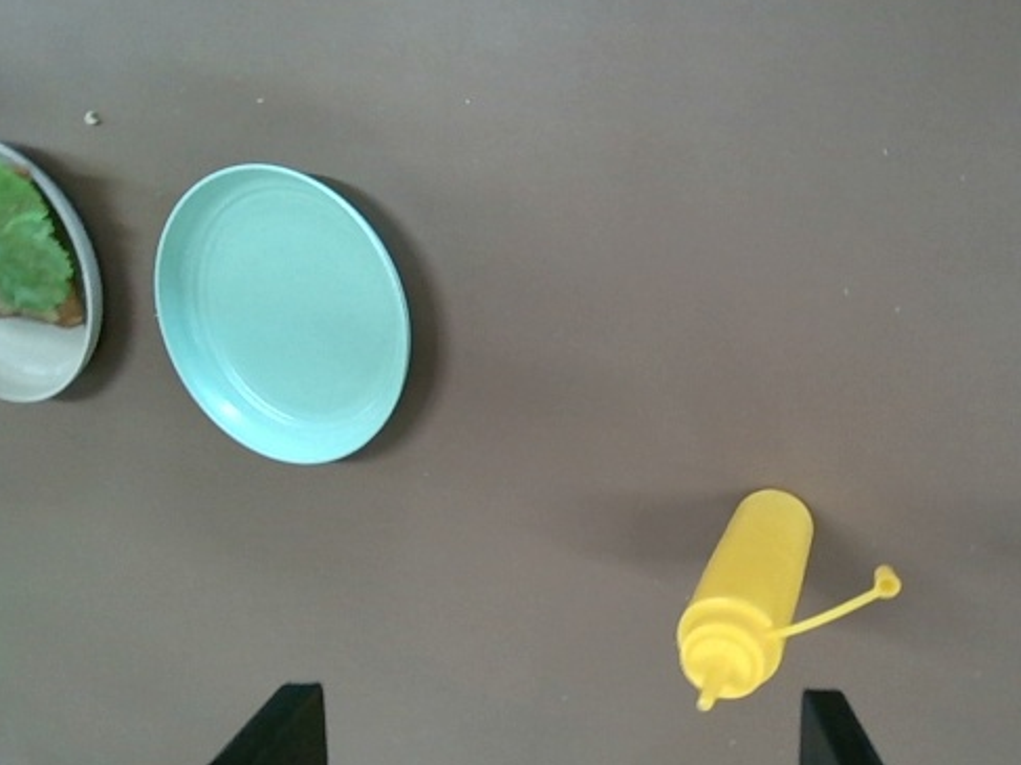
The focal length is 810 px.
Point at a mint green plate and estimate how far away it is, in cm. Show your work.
Pixel: (279, 294)
Edges: (212, 173), (351, 451)
Size in pixels = √((351 - 212)² + (451 - 173)²) = 311 px
True size ≈ 19.8 cm
Depth = focal length · true size / size in pixels = 810 · 19.8 / 311 = 51.6 cm
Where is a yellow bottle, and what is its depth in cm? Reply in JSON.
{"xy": [736, 627], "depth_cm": 35.1}
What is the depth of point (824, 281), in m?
0.440
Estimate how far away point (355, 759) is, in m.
0.666
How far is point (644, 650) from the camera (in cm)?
54.6
